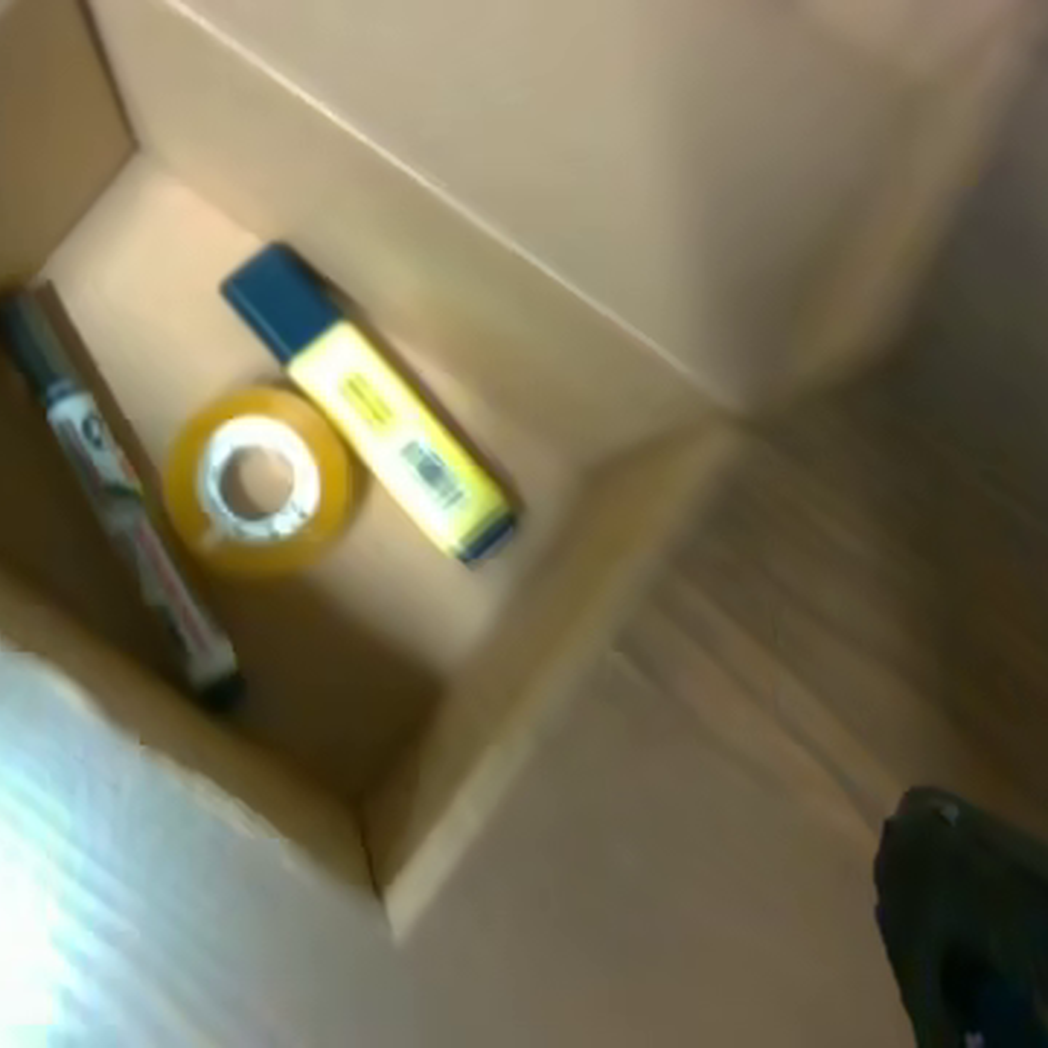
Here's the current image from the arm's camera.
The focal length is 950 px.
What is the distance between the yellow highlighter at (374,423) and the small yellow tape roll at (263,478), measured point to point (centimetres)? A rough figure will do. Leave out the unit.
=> 4
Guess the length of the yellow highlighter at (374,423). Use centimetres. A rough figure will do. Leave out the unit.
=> 11
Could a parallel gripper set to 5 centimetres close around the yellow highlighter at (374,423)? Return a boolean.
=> True
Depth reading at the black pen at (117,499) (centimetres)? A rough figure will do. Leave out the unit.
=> 28
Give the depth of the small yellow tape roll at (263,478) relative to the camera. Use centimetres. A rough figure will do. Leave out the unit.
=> 30
